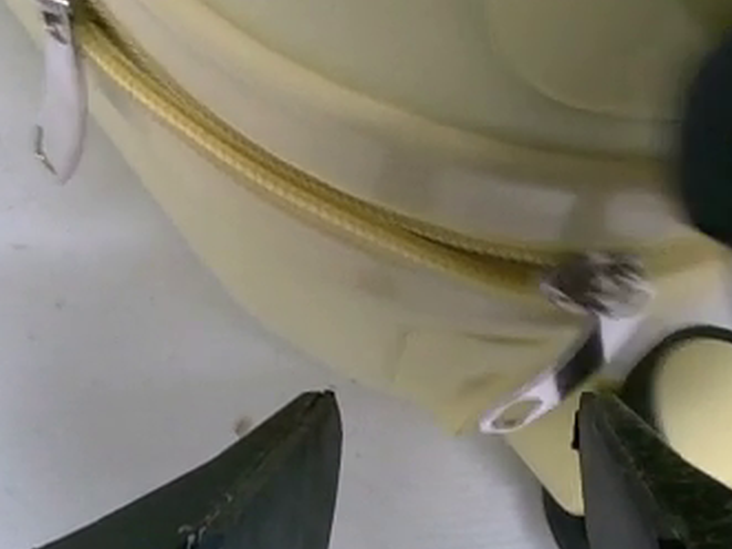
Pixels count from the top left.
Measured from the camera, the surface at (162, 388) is 9.1in away.
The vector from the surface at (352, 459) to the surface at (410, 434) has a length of 0.6in.
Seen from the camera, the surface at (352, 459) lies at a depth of 8.8in.
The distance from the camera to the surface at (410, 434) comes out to 9.0in.
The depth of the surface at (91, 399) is 9.0in.
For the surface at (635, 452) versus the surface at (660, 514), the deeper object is the surface at (635, 452).
